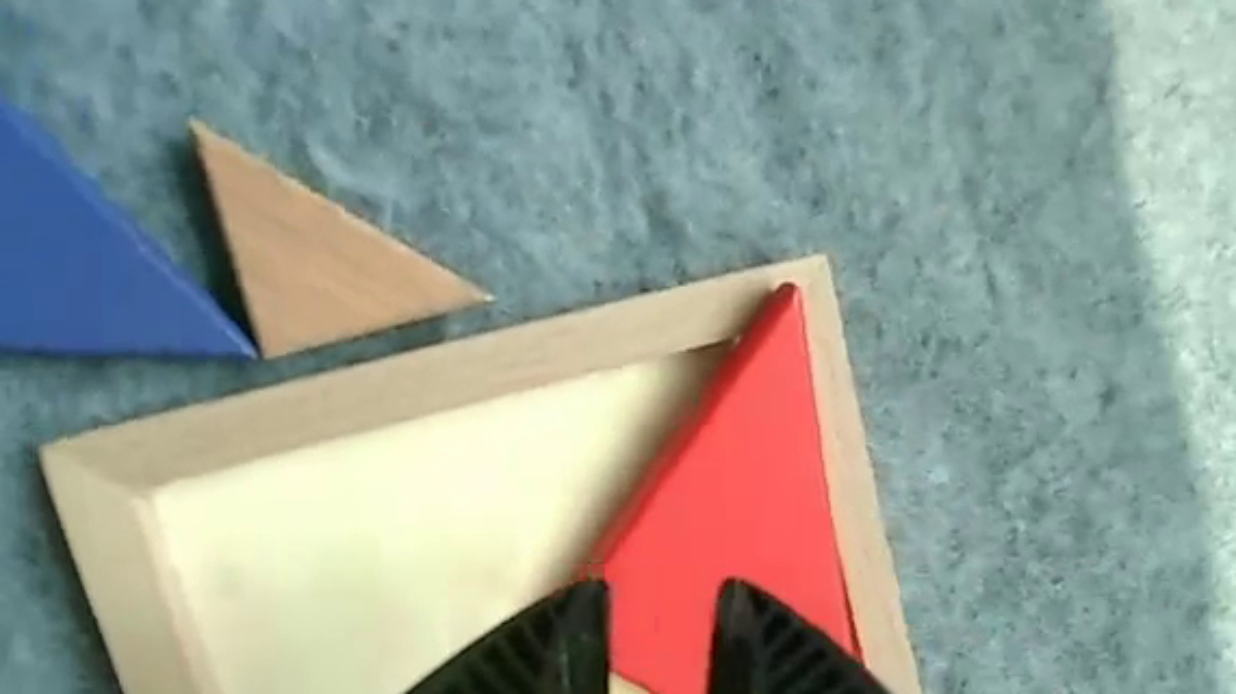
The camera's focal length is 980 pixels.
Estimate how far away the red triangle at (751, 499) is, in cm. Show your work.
Real size ≈ 3.5 cm
Opposite edges: (622, 521), (828, 487)
Size in pixels = √((828 - 622)² + (521 - 487)²) = 209 px
Distance from the camera = focal length · real size / size in pixels = 980 · 3.5 / 209 = 16.4 cm
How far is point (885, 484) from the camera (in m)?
0.181
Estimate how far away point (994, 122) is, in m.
0.178
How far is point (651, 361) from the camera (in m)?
0.162
